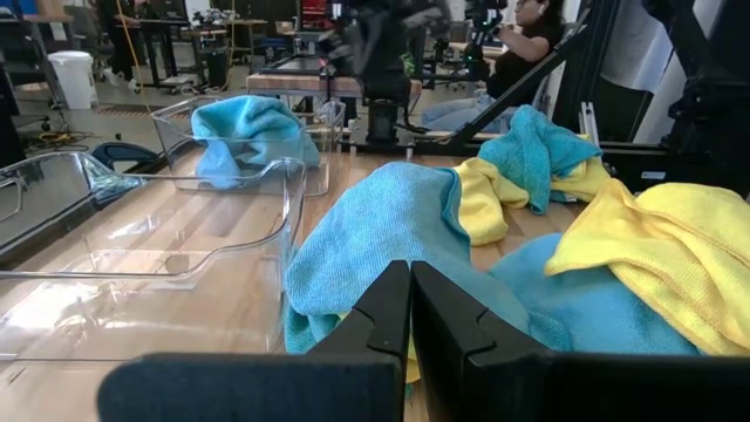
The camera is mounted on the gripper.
1. If the yellow towel located at <668, 236> were slid sideways to the farther side edge of the photo, which edge would it reach, right or left?
Left
2. Say someone nudges the yellow towel located at <668, 236> straight away from the middle of the picture. Would it slide right or left?
Right
